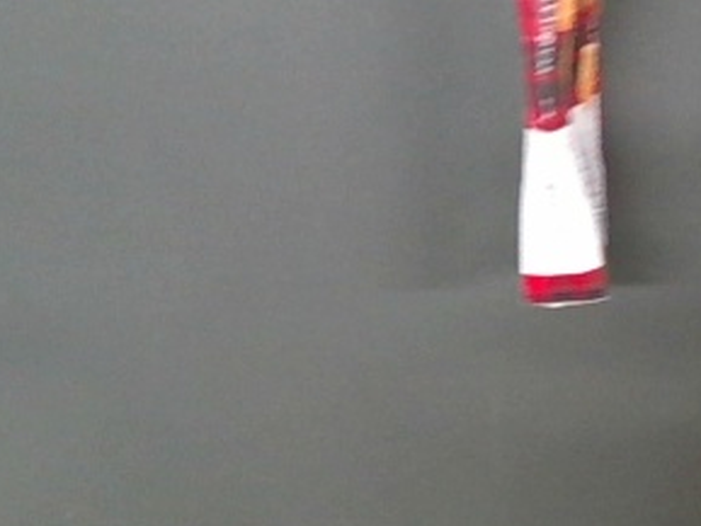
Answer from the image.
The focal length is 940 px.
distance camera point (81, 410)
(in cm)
The camera is 65 centimetres from point (81, 410).
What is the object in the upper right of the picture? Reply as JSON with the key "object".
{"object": "red and white package, probably of snacks"}
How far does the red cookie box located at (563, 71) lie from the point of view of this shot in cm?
Maybe 43 centimetres.
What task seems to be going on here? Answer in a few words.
Possibly picking up or placing a package
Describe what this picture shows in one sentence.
A blurry red and white package with some orange-brown pictures on it, cut off by the top edge, is set against a plain grey background.
